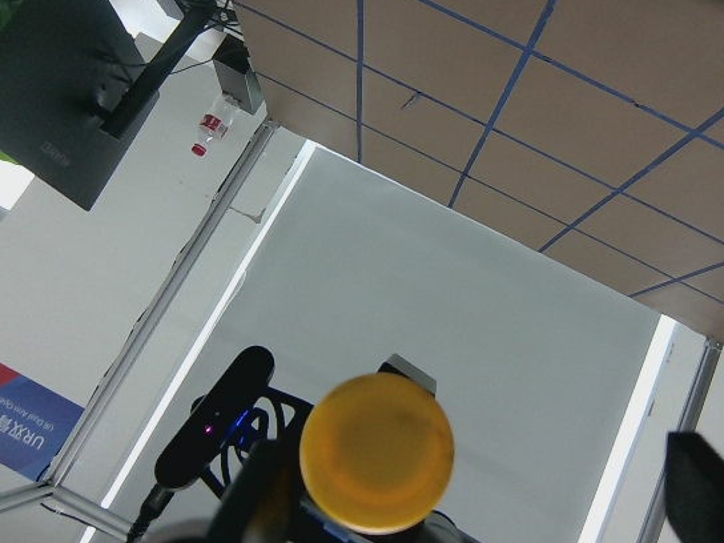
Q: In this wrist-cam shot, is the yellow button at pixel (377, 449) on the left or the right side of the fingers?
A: Left
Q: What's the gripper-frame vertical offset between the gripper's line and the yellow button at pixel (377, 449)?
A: Up: 0.1 inches
